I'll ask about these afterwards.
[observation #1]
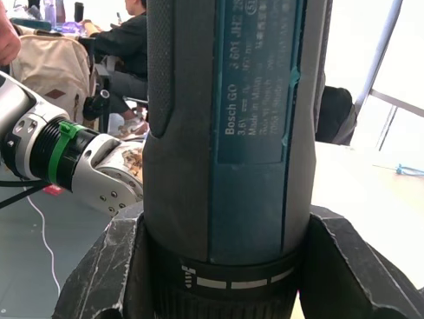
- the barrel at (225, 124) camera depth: 6.2 cm.
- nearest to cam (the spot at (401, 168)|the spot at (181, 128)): The spot at (181, 128).
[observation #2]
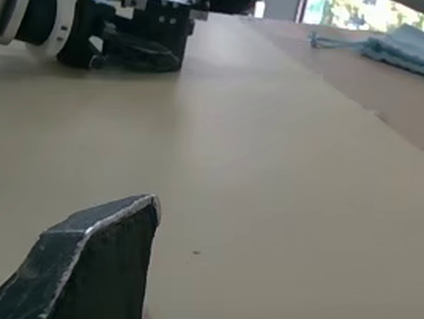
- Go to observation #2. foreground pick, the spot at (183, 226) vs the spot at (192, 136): The spot at (183, 226).
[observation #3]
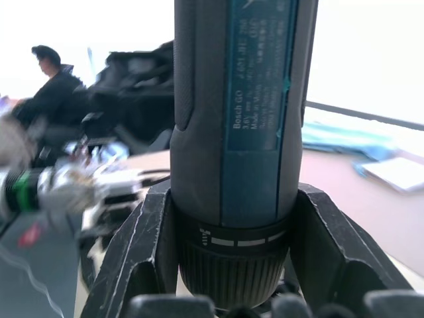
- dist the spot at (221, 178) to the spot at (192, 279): 3.9 cm.
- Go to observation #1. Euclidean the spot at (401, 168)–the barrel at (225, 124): 71.6 cm.
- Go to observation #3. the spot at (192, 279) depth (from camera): 8.3 cm.
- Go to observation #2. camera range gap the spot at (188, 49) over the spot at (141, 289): 56.4 cm.
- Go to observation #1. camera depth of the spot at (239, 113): 6.2 cm.
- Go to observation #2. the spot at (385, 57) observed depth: 75.6 cm.
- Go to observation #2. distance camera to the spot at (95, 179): 37.8 cm.
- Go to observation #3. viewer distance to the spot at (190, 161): 6.7 cm.
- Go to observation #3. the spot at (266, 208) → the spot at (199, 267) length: 2.8 cm.
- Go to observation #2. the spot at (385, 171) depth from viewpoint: 44.5 cm.
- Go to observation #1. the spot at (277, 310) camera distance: 7.9 cm.
